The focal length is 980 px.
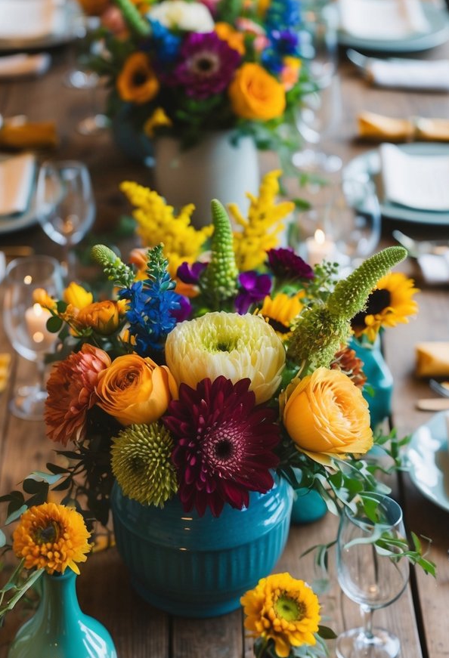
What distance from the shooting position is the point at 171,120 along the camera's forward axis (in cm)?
171

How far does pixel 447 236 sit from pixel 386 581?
972 millimetres

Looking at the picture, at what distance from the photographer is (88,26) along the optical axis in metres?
2.44

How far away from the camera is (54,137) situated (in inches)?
83.4

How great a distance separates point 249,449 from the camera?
879 millimetres

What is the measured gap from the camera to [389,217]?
73.6 inches

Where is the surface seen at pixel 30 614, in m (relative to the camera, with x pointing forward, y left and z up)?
(1.06, 0.21, -0.31)

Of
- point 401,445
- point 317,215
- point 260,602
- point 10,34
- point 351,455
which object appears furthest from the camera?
point 10,34

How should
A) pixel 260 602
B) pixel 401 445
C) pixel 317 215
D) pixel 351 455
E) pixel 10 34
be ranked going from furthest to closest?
pixel 10 34, pixel 317 215, pixel 401 445, pixel 351 455, pixel 260 602

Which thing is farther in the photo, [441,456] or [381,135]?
[381,135]

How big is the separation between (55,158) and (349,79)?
2.63 ft

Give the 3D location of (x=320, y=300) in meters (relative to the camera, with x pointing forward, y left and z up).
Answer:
(1.06, -0.10, 0.03)

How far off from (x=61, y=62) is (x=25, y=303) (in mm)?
1282

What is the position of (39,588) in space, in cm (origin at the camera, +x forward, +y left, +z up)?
(106, 20, -29)

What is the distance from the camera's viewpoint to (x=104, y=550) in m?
1.21

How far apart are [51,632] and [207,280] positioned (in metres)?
0.41

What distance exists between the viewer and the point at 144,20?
5.85 ft

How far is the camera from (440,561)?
3.92ft

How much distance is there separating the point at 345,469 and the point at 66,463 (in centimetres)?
47

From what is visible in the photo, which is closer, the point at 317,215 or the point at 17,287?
the point at 17,287

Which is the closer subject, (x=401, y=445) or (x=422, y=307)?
(x=401, y=445)

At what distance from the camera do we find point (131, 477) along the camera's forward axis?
2.97 feet

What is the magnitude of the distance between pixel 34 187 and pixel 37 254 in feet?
0.72
